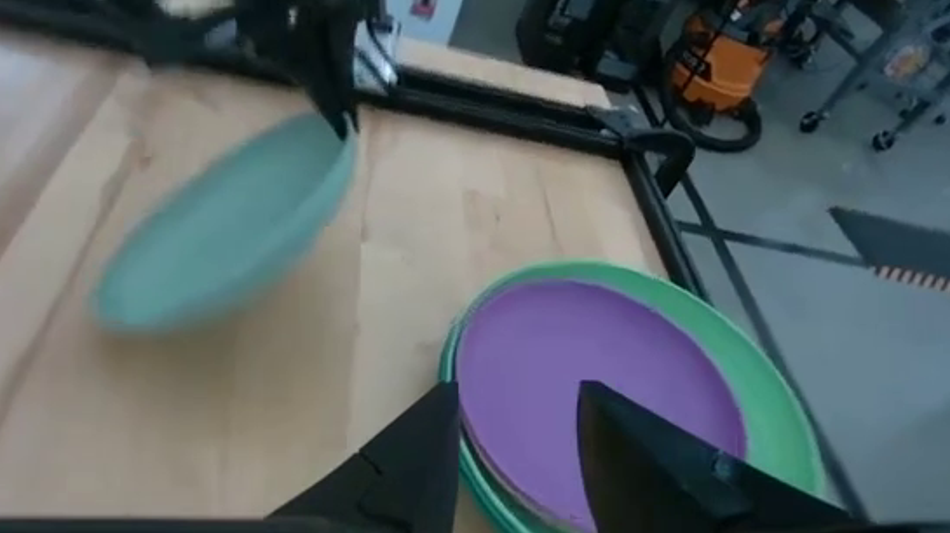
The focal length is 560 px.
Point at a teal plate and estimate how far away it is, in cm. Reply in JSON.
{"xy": [232, 232], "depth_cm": 36.1}
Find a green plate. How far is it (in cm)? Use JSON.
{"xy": [785, 457], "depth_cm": 36.1}
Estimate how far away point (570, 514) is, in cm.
29.8
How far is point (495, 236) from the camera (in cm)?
52.2
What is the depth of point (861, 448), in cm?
171.0
